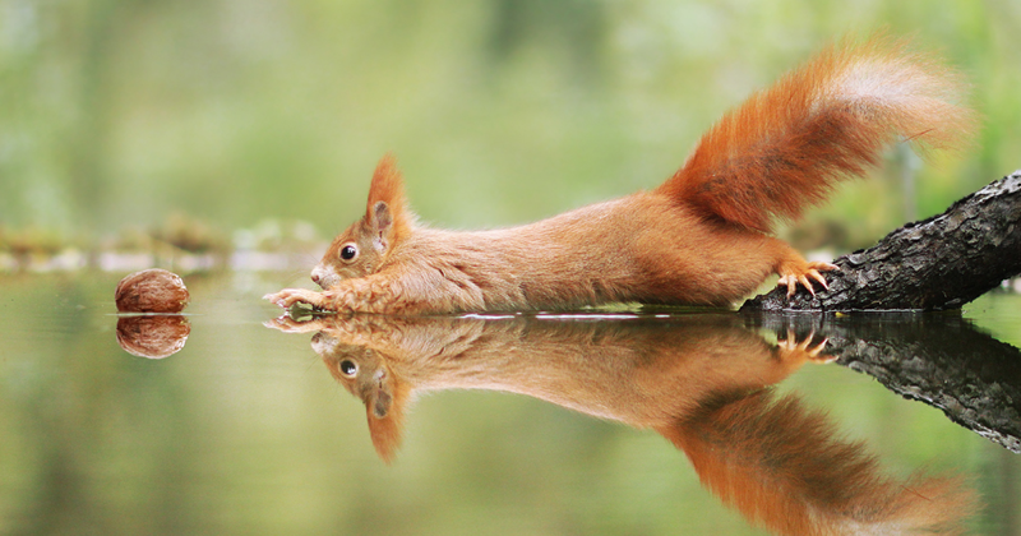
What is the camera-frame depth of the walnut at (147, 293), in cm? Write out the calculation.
Edge pixels: (114, 294), (189, 294)
Actual span across the view ~ 3.9 cm
Apparent span = 189 - 114 = 75 px
Focal length ~ 12260 px
Distance from the camera = focal length * actual span / apparent span = 12260 * 3.9 / 75 = 637.5 cm
